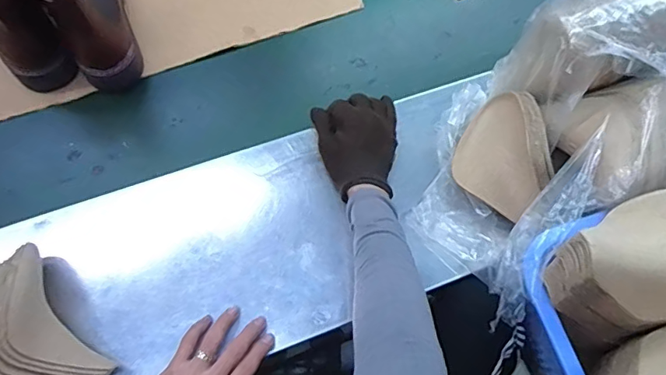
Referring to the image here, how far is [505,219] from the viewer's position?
22.23 inches

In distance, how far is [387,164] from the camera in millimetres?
574

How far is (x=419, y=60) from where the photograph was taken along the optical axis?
691mm

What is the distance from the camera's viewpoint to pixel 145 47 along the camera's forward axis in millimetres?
650

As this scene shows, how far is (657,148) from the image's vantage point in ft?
1.615

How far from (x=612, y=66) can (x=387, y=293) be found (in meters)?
0.327

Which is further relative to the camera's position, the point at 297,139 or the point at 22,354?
the point at 297,139

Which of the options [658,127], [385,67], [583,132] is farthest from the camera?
[385,67]

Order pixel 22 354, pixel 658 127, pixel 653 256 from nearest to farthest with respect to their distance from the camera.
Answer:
pixel 653 256 < pixel 22 354 < pixel 658 127

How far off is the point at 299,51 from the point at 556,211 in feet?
1.260

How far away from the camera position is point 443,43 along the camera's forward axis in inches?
27.62

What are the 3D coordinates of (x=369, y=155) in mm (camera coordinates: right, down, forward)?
(40, -35, 552)

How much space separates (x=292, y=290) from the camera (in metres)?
0.536

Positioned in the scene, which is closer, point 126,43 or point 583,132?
point 583,132

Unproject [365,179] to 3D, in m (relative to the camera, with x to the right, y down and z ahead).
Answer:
(0.035, -0.009, 0.534)

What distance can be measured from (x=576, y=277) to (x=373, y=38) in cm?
43.1

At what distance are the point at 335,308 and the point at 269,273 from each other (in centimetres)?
8.2

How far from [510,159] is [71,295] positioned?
1.628ft

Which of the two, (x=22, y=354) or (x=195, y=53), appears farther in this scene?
(x=195, y=53)

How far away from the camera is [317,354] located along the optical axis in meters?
0.671

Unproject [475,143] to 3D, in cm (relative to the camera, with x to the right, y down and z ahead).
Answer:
(16.6, -5.1, 57.6)

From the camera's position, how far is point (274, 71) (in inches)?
26.08

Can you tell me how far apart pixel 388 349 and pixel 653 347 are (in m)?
0.226
